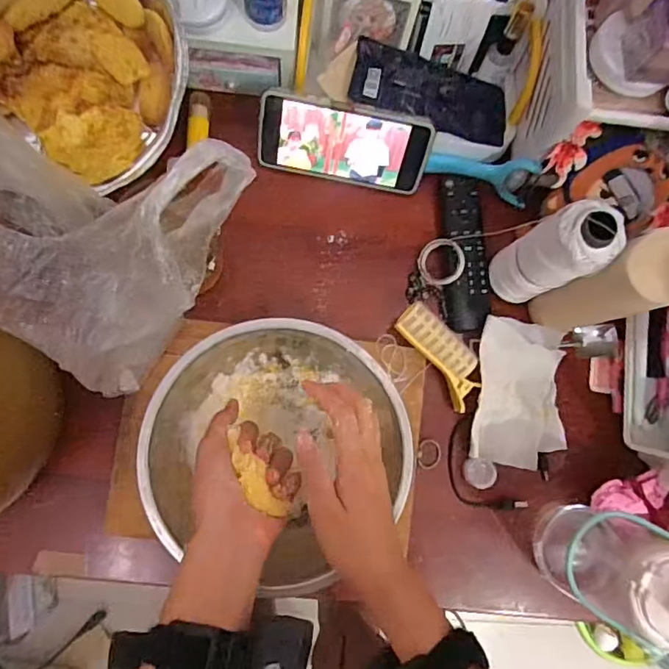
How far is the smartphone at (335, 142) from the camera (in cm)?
53.1
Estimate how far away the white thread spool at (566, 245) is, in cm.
47.8
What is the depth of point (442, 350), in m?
0.514
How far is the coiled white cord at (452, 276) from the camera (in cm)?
54.9
